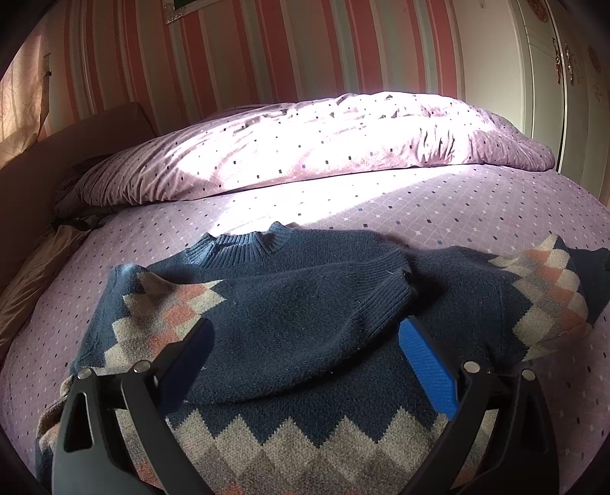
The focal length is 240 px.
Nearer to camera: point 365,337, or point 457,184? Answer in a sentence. In this photo, of point 365,337 and point 457,184, the one closer to the camera is point 365,337.
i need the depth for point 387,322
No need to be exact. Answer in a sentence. From where the picture was taken, point 387,322 is about 168 mm away.
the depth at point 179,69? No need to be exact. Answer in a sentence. The estimated depth of point 179,69 from the camera is 1045 mm.
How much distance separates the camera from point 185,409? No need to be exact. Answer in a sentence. The distance from the camera to point 185,409 comes out to 156 mm.
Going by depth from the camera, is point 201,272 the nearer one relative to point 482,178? yes
